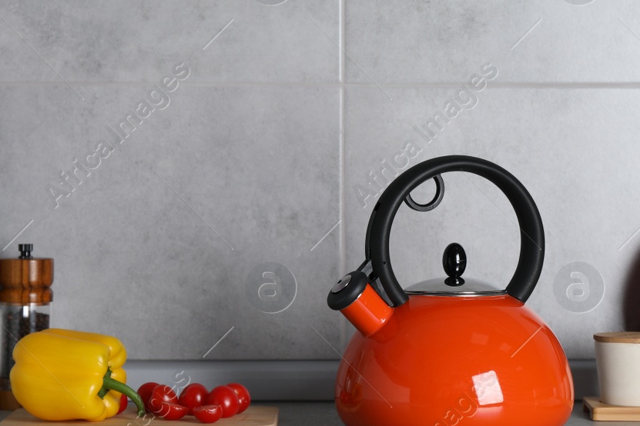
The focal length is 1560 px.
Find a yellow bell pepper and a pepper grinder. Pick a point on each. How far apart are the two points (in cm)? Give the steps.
Yellow bell pepper: pixel (71, 375), depth ≈ 139.9 cm
Pepper grinder: pixel (20, 311), depth ≈ 152.2 cm
Offset across the image ≈ 8.9 cm
Depth offset = 152.2 − 139.9 = 12.3 cm
Straight-line distance = √(offset across the image² + depth offset²) = √(8.9² + 12.3²) = 15.2 cm
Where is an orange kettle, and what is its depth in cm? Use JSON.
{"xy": [450, 334], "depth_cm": 132.5}
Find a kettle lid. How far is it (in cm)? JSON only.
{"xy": [455, 277], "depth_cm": 138.1}
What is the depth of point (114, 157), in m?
1.603
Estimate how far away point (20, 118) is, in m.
1.601
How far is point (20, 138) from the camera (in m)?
1.600
